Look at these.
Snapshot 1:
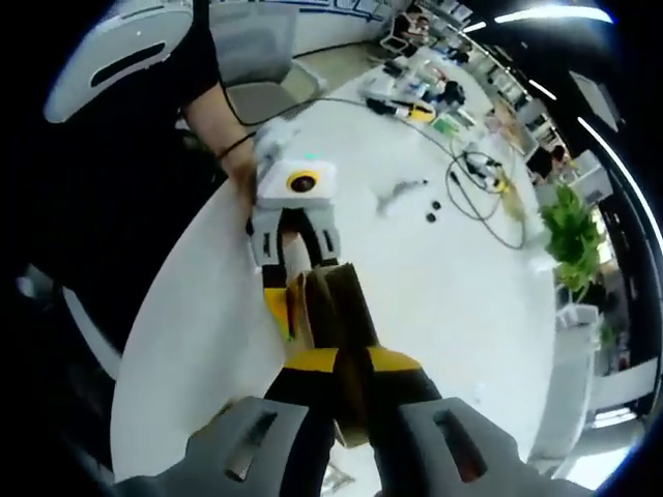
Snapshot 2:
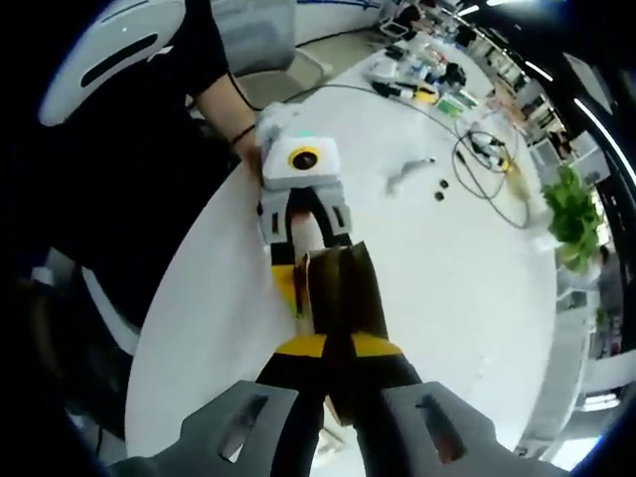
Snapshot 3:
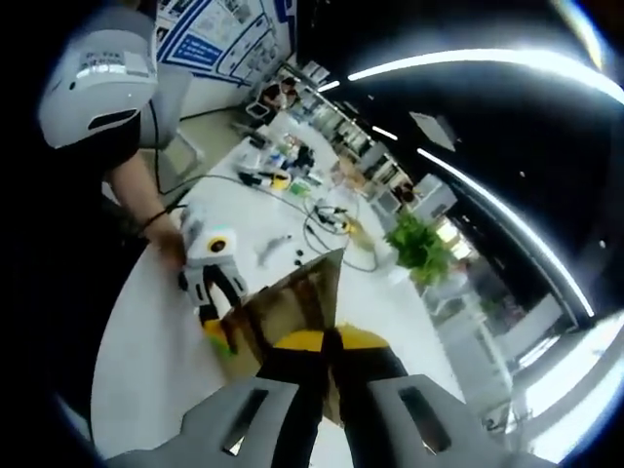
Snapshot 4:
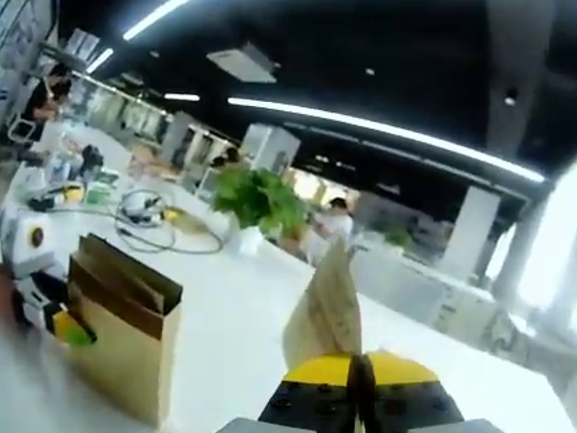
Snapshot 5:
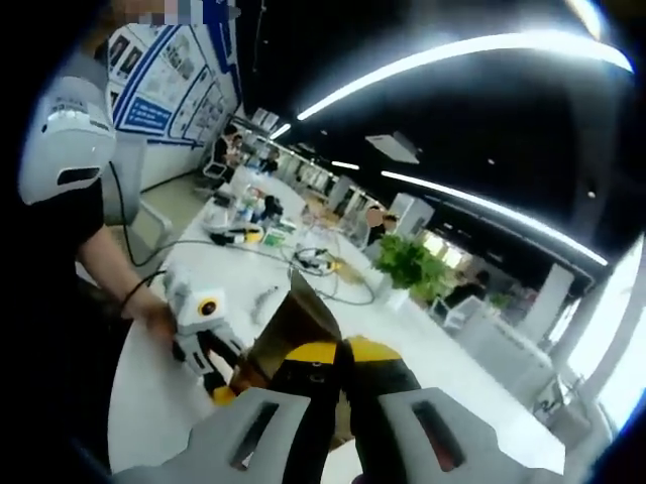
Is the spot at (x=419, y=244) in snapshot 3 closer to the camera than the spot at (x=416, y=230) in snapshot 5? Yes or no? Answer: Yes
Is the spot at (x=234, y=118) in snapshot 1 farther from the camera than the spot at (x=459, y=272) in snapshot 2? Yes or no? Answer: No
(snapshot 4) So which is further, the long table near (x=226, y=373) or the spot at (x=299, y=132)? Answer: The spot at (x=299, y=132)
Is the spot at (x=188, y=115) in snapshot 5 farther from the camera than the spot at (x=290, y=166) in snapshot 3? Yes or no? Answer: Yes
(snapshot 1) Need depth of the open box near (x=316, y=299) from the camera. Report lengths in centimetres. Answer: 12.7cm
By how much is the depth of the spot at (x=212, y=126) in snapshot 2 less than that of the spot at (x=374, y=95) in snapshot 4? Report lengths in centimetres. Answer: 329.3cm
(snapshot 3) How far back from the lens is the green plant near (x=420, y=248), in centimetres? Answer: 79.3cm
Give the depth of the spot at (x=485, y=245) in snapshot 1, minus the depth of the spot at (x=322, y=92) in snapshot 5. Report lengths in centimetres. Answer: -269.3cm
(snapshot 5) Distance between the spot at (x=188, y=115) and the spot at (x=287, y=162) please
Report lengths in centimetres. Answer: 304.0cm
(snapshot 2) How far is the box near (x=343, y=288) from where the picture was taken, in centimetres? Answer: 12.1cm
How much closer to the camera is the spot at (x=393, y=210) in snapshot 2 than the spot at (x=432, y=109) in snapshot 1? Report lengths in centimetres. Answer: 20.7cm
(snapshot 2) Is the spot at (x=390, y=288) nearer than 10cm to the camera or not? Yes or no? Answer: No
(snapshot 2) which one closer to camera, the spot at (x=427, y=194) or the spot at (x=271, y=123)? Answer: The spot at (x=271, y=123)
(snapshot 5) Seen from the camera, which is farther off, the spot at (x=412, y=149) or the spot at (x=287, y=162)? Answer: The spot at (x=287, y=162)
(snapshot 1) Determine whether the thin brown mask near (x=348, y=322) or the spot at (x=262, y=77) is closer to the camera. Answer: The thin brown mask near (x=348, y=322)
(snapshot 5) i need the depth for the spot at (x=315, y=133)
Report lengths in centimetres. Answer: 513.6cm
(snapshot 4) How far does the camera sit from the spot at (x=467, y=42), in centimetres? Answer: 189.0cm
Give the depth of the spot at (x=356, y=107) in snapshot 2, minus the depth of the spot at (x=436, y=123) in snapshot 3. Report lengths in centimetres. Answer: -252.6cm
